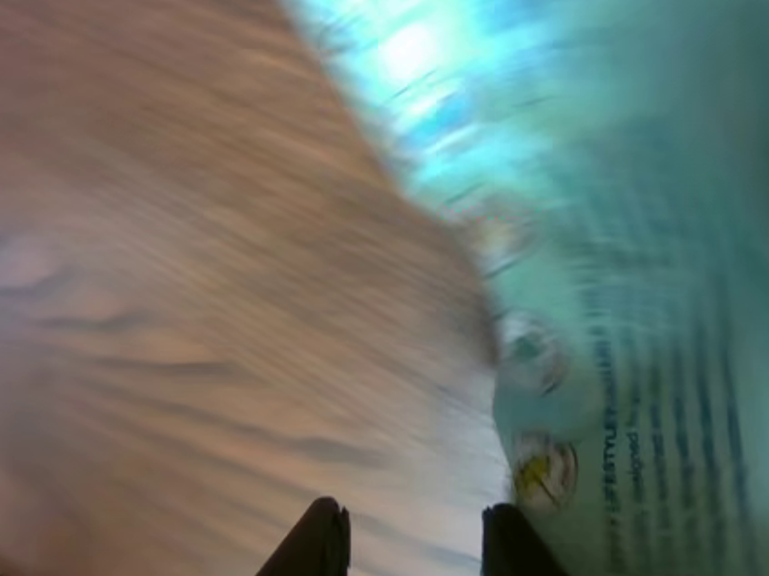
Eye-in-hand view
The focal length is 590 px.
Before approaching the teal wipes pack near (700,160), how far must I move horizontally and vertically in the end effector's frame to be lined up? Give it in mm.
Move the gripper 41 mm right and 55 mm up.

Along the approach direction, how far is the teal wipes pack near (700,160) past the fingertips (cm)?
2 cm from the fingertips.

